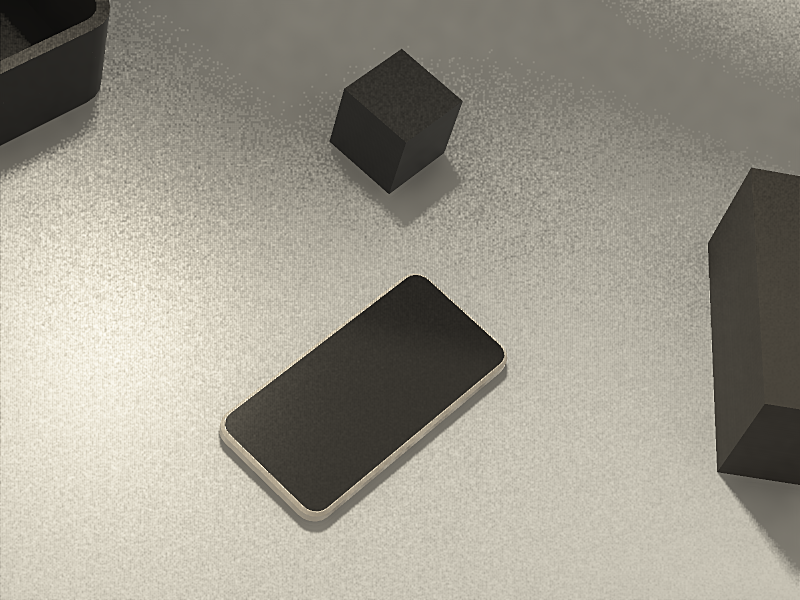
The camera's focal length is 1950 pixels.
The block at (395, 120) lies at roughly 1021 mm from the camera.
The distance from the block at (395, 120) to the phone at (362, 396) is 152 mm.
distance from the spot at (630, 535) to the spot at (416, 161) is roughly 233 mm
